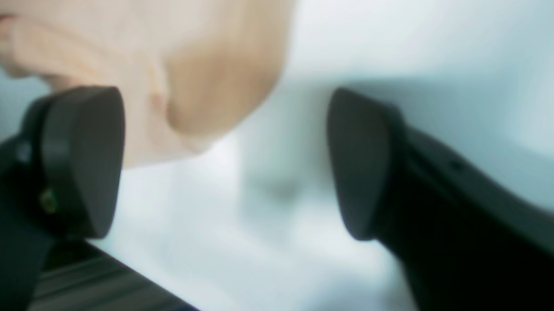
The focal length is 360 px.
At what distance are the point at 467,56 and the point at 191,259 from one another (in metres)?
0.15

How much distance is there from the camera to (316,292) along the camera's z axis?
14.6 centimetres

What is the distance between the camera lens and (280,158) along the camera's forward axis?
148mm

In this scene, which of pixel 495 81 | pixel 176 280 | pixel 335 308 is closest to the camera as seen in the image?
pixel 495 81

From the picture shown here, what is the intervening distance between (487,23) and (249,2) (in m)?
0.08

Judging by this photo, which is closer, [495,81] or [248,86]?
[495,81]

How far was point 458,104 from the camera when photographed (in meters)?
0.11

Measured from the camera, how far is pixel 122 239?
0.739ft

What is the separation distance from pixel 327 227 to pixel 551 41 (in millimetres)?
85

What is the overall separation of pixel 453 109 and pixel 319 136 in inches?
1.71

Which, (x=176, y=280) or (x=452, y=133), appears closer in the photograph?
(x=452, y=133)

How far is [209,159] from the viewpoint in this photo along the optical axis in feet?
0.56

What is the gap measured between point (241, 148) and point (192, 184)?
0.127 feet

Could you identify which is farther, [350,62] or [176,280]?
[176,280]

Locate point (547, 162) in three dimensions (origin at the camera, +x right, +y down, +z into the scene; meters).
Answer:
(0.066, 0.001, 0.100)

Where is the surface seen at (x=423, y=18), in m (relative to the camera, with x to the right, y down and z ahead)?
(0.042, -0.041, 0.111)

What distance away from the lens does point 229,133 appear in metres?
0.16

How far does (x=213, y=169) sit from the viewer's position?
17.1cm

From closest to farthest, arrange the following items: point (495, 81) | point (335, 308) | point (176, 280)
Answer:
point (495, 81), point (335, 308), point (176, 280)

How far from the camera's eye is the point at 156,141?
0.627ft

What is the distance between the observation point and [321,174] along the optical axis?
138 millimetres

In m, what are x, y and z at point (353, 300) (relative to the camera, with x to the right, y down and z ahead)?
(0.026, 0.051, 0.137)
